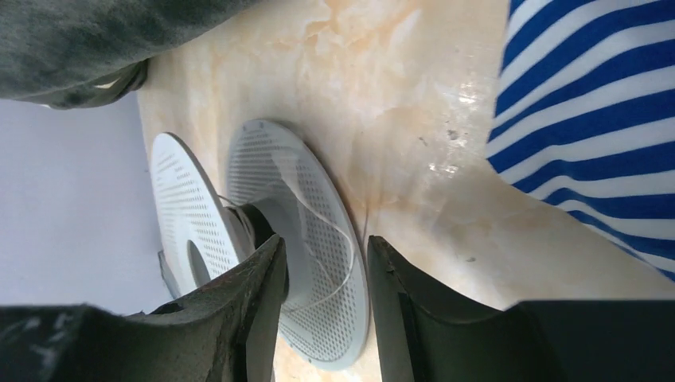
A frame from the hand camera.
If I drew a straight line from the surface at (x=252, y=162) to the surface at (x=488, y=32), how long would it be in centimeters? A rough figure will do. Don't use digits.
nineteen centimetres
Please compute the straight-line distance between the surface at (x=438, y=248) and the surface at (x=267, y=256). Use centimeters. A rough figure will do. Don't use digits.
eight centimetres
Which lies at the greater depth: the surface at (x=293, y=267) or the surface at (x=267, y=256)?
the surface at (x=293, y=267)
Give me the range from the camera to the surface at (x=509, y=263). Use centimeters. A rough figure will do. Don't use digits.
thirteen centimetres
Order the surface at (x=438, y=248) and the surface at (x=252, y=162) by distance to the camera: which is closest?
the surface at (x=438, y=248)
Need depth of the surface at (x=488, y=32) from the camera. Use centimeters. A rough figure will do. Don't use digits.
eleven centimetres
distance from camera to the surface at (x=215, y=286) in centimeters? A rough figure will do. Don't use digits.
nine centimetres
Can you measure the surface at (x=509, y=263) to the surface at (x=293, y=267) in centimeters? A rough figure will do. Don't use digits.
seventeen centimetres
